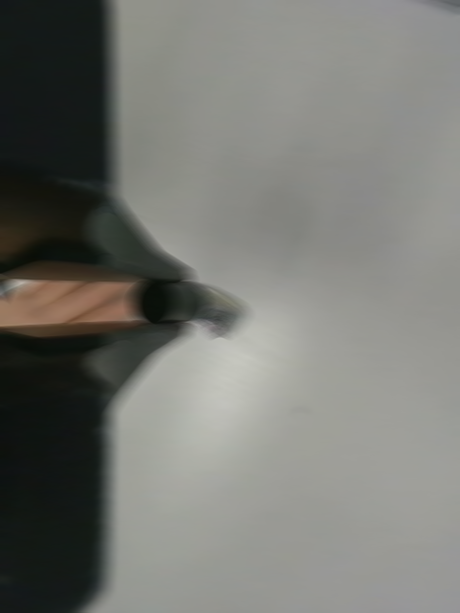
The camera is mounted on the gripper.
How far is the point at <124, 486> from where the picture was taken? 0.315 m
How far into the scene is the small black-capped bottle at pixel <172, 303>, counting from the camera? 0.119 m
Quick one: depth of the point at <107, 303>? 0.285 m
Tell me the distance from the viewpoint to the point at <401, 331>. 0.262 m
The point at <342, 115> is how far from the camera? 0.262 m
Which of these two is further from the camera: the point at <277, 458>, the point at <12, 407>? the point at <277, 458>
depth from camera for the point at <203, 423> 0.297 m
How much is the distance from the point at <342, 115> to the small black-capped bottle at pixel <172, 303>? 0.220 m
